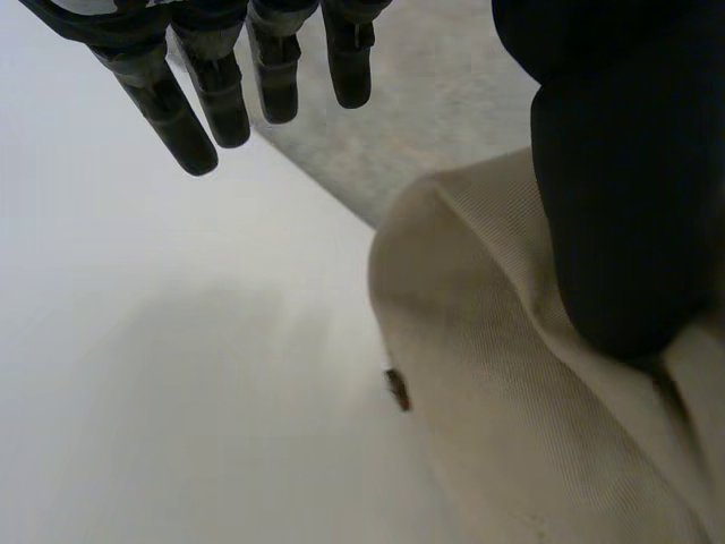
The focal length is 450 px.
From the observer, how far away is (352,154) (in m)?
0.510

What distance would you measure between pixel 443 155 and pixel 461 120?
0.042m

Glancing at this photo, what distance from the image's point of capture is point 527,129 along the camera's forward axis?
48.6cm

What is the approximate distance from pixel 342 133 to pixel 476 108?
149 millimetres

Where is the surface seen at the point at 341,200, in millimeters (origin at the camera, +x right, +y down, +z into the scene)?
(-26, -90, 530)

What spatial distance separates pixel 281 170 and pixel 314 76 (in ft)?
0.351

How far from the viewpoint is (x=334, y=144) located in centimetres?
50.7

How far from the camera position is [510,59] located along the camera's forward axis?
462 mm

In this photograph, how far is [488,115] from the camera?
48.3 cm

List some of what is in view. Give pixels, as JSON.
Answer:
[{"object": "tan cloth", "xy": [510, 396]}]

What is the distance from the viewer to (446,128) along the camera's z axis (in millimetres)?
492

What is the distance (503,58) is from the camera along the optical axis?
0.462 meters

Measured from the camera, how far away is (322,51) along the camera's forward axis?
47.0 cm

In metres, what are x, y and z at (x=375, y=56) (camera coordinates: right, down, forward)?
(0.013, -0.233, 0.468)
